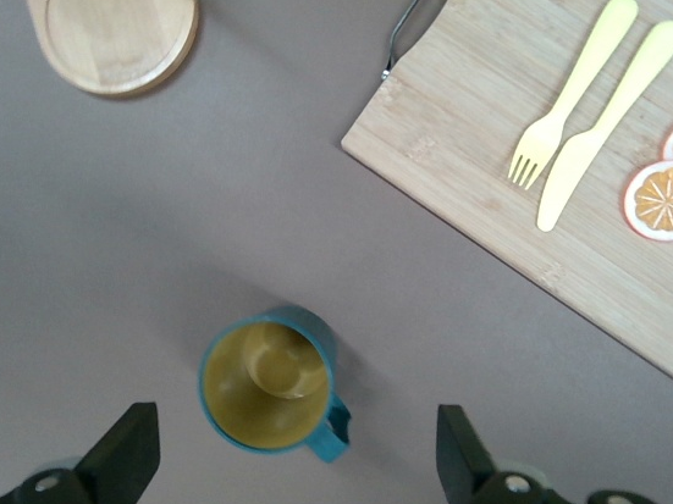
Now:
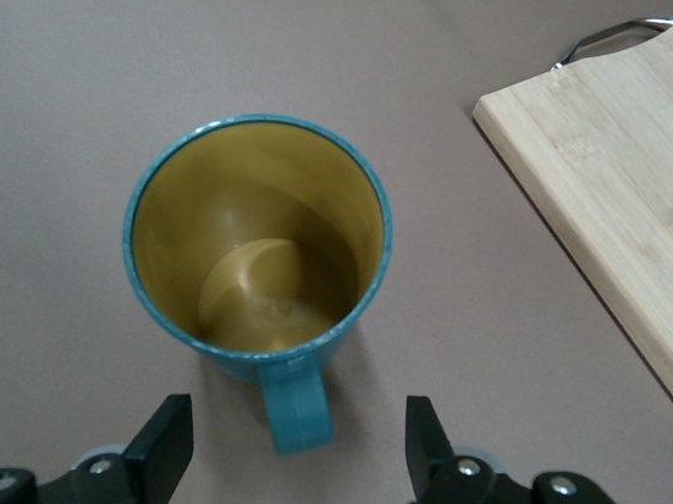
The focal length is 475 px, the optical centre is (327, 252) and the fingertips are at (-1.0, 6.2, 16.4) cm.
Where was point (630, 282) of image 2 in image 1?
[486, 233]
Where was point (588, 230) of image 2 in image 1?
[448, 210]
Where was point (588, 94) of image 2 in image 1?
[414, 94]
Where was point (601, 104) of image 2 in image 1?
[426, 97]
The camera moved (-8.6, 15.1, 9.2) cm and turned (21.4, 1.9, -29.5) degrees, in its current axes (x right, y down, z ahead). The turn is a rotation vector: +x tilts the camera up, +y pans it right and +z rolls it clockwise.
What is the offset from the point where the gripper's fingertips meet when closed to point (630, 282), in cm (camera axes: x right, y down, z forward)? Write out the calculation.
In image 1: (486, 233)
Lens distortion: small
Corrected for the turn = (486, 233) rotated by (-21.4, -1.9, 29.5) degrees = (423, 494)
Parallax in y = 494 - 282 = 212 px
Pixels from centre = 494 - 252 = 242 px
Depth = (focal length * move down - pixels from centre * move ahead) / parallax = (475 * 15.1 - 242 * 9.2) / 212 = (7172.5 - 2226.4) / 212 = 4946.1 / 212 = 23.3 cm
Right of the camera = (x - centre x) * depth / focal length = (630 - 327) * 23.3 / 475 = 14.9 cm
Down from the camera = (y - centre y) * depth / focal length = (282 - 252) * 23.3 / 475 = 1.5 cm
From the fingertips = (right, down, depth) - fingertips = (14.9, 1.5, 23.3) - (-1.0, 6.2, 16.4) = (15.9, -4.7, 6.9) cm
Between the fingers? no
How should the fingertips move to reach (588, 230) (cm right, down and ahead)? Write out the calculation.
In image 1: (448, 210)
Lens distortion: small
Corrected for the turn = (448, 210) rotated by (-21.4, -1.9, 29.5) degrees = (397, 449)
Parallax in y = 449 - 230 = 219 px
Pixels from centre = 449 - 252 = 197 px
Depth = (focal length * move down - pixels from centre * move ahead) / parallax = (475 * 15.1 - 197 * 9.2) / 219 = (7172.5 - 1812.4) / 219 = 5360.1 / 219 = 24.5 cm
Right of the camera: about 13.6 cm
Down from the camera: about -1.2 cm
From the fingertips = (right, down, depth) - fingertips = (13.6, -1.2, 24.5) - (-1.0, 6.2, 16.4) = (14.6, -7.4, 8.1) cm
Between the fingers? no
